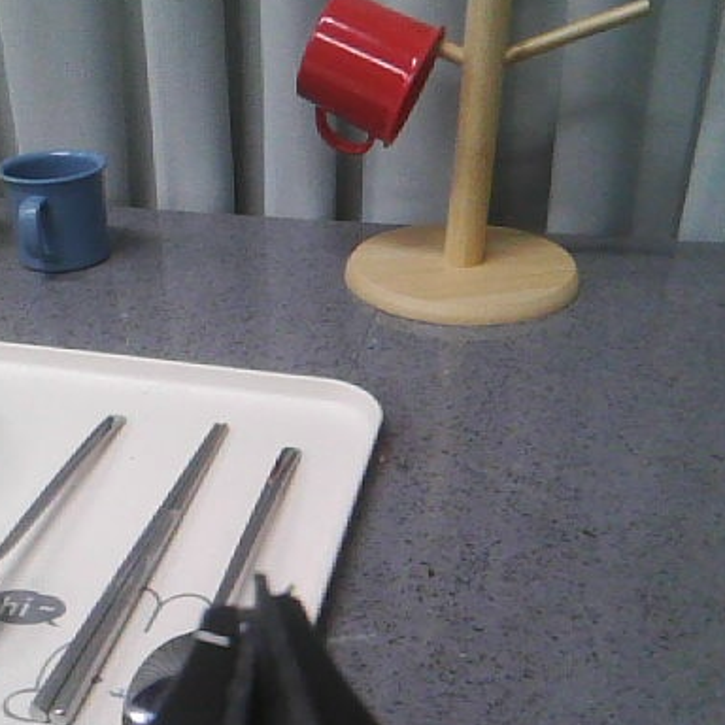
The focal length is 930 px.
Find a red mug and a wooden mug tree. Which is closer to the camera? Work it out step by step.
Red mug: pixel (369, 53), depth: about 53.4 cm
Wooden mug tree: pixel (474, 270), depth: about 59.5 cm
Comparison: 53.4 < 59.5
Answer: red mug
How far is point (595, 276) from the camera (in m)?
0.607
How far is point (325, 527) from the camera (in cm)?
39.1
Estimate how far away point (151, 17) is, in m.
0.689
